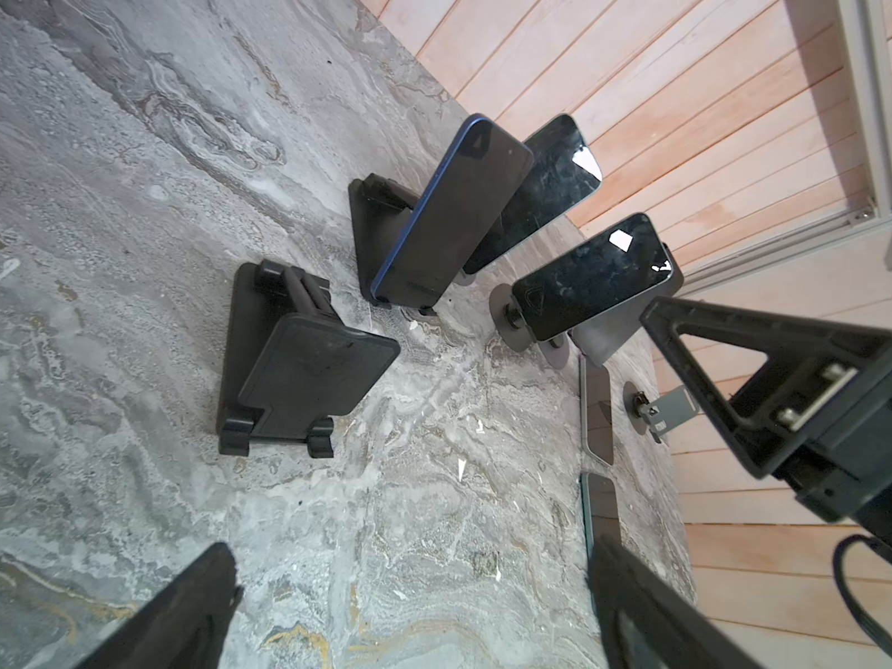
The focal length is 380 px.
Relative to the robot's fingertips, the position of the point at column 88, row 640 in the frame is lower.
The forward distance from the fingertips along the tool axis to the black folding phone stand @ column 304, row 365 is 10.9 centimetres.
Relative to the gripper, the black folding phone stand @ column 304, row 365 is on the left.
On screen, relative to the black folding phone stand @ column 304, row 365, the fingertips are lower.
